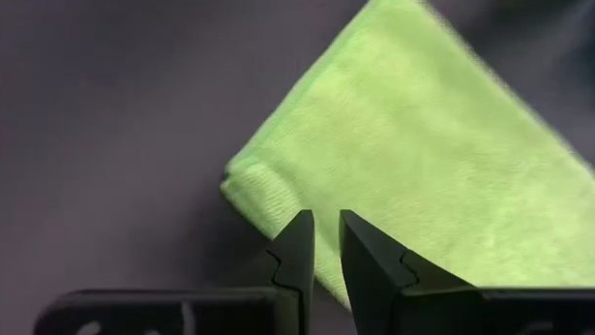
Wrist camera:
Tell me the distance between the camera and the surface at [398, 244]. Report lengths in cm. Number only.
7.7
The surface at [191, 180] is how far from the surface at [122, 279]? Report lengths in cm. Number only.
5.9
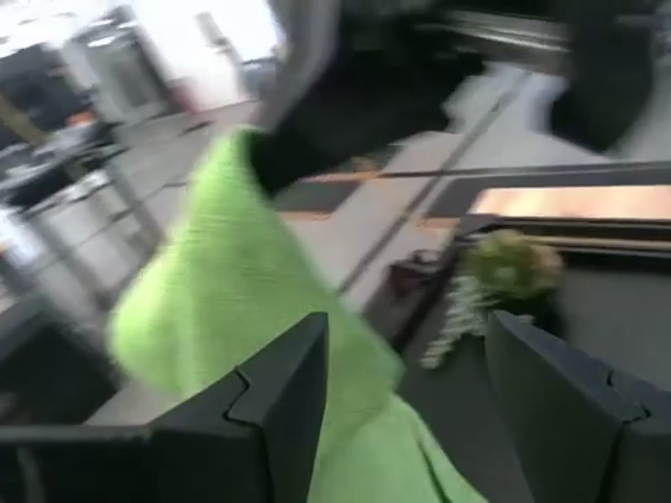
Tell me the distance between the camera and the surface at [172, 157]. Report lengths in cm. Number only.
522.5
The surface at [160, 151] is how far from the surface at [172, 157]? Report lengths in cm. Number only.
37.4
